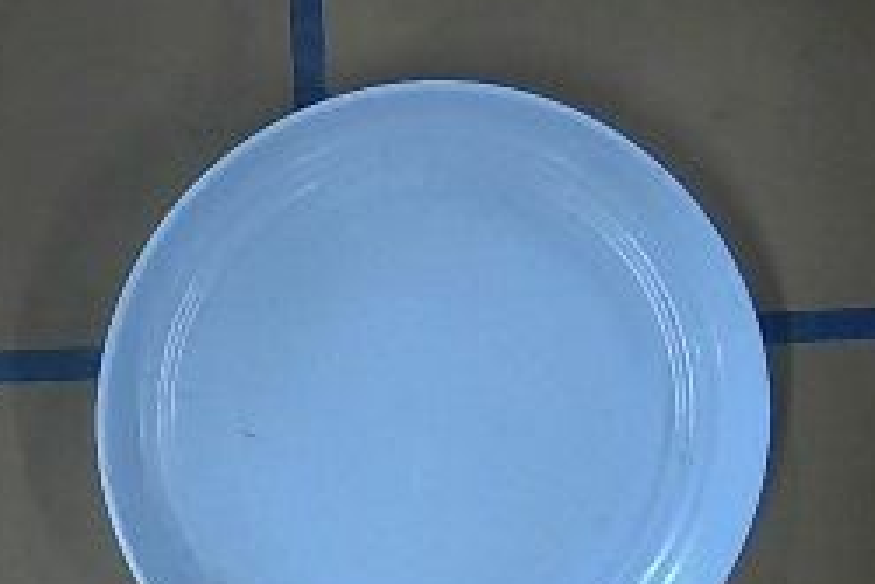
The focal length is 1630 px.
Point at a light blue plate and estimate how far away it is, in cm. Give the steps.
Position in the image: (439, 372)
Opposite edges: (99, 416), (768, 416)
Size in the image = 768 - 99 = 669 px
Real size ~ 20.0 cm
Distance from the camera = focal length * real size / size in the image = 1630 * 20.0 / 669 = 48.7 cm
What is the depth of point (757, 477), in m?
0.49
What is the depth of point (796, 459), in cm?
51.0
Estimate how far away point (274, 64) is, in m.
0.49
